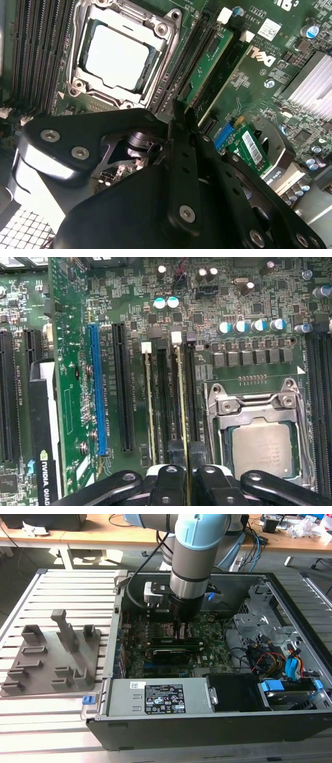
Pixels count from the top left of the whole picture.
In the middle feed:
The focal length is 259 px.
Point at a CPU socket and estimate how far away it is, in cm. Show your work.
Pixel: (261, 441)
Edge pixels: (207, 439), (307, 432)
Size in the image = sqrt((307 - 207)**2 + (439 - 432)**2) = 100 px
Real size ~ 7.7 cm
Distance = focal length * real size / size in the image = 259 * 7.7 / 100 = 19.9 cm
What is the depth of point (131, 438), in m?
0.185
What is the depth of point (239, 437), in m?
0.185
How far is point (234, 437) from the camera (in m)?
0.185
